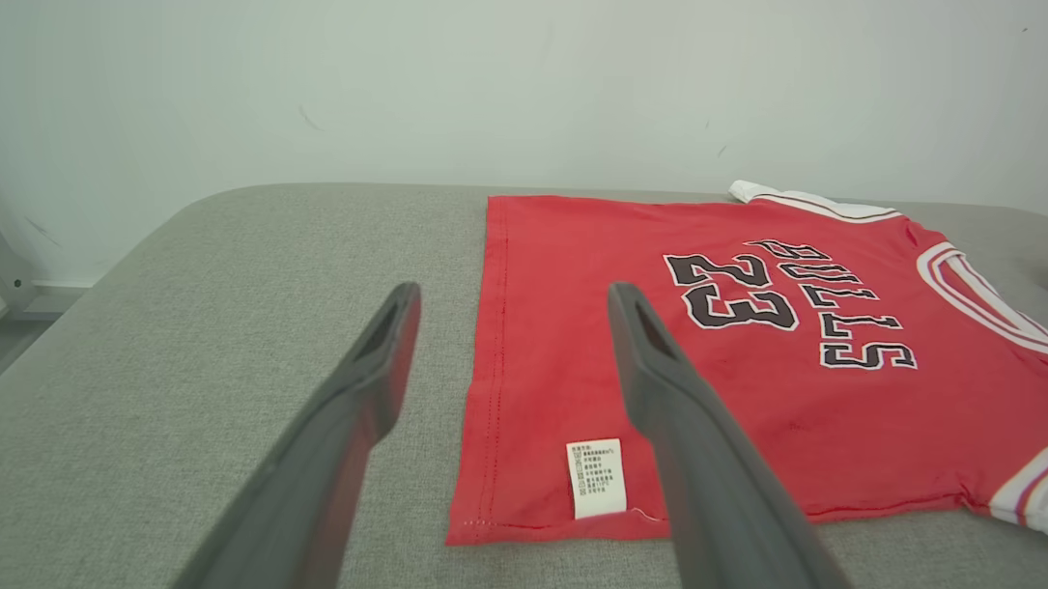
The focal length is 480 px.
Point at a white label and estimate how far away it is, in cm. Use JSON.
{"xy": [594, 478], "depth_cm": 21.4}
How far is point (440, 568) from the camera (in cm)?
20.2
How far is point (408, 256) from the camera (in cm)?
37.1
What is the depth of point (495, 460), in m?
0.230
